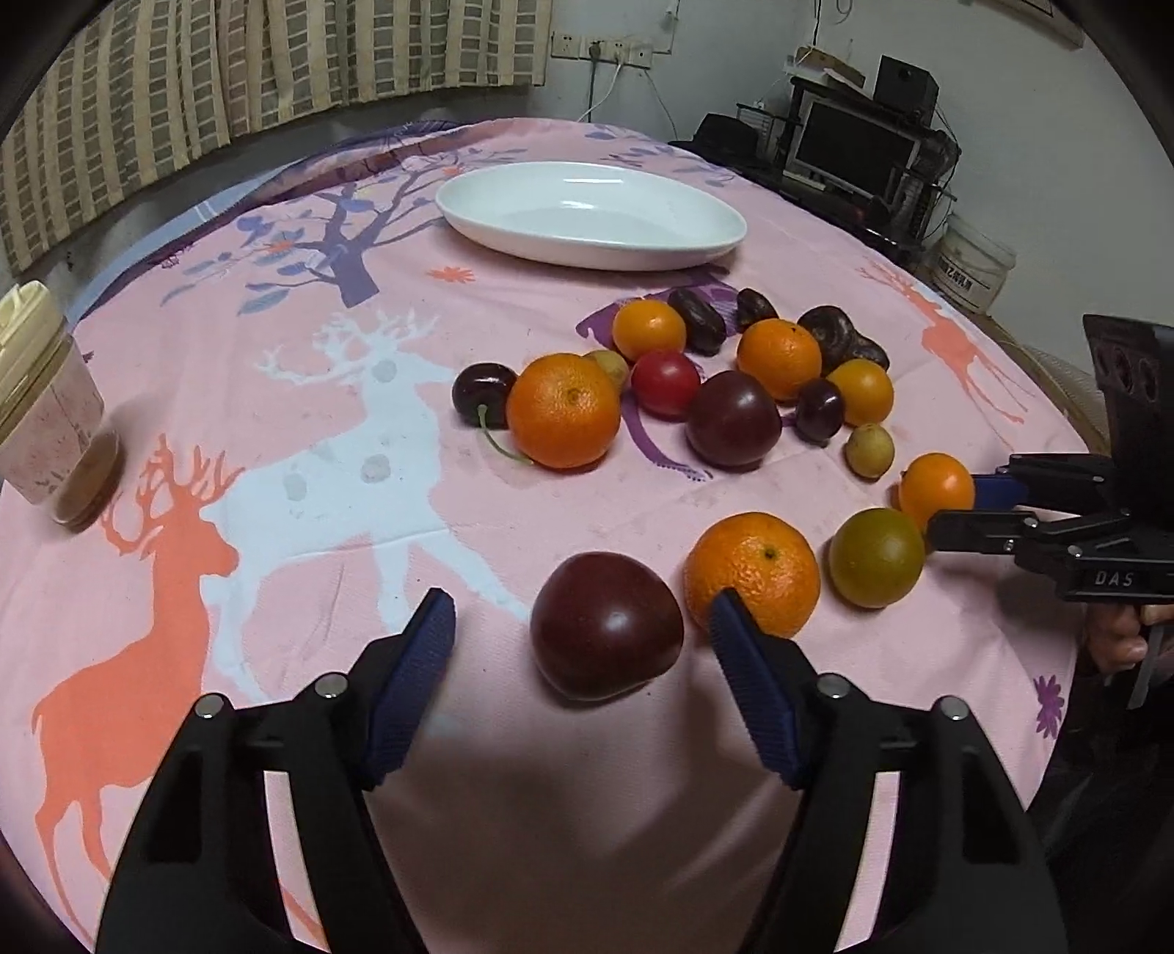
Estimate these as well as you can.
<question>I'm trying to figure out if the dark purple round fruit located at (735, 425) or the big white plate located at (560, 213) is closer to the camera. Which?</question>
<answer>The dark purple round fruit.</answer>
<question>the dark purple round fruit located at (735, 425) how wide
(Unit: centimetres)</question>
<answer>About 3.7cm.</answer>
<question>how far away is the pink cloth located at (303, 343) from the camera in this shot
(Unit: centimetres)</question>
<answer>About 21.5cm.</answer>
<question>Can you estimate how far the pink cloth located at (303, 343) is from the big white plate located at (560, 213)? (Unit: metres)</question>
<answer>About 0.254m.</answer>
